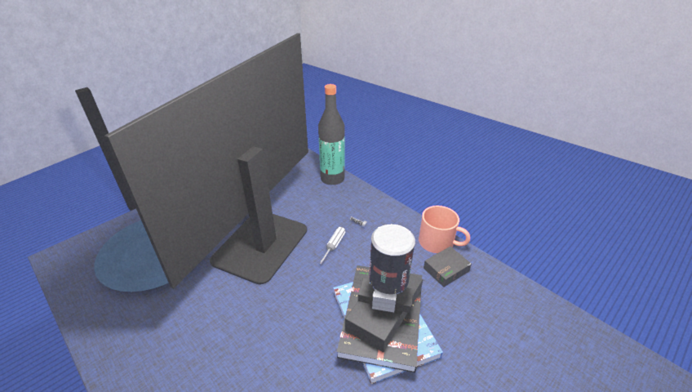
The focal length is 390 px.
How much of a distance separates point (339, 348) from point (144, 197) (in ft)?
1.410

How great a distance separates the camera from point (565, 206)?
247.6 cm

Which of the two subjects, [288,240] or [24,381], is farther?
[24,381]

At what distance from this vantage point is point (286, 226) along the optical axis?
3.393 feet

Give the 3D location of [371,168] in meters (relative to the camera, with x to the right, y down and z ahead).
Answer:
(0.186, -0.198, 2.803)

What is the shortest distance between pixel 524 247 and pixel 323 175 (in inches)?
59.56

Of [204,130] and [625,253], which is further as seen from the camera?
[625,253]

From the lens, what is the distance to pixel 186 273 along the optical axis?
0.746m

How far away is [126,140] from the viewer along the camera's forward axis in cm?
55.2

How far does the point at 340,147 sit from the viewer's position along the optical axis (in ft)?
3.688

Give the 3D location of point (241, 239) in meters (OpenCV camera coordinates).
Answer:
(-0.269, 0.112, 0.996)

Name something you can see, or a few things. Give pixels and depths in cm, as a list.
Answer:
- can (391, 259): 63.7 cm
- monitor (219, 167): 75.6 cm
- mug (440, 237): 93.8 cm
- screwdriver (334, 241): 97.5 cm

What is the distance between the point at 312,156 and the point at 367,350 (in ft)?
2.467

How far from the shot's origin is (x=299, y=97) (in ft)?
3.179

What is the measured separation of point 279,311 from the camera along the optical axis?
839mm

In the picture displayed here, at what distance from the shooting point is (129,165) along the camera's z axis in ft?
1.857

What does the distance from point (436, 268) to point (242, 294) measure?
44.7 cm

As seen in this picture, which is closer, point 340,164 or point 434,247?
point 434,247
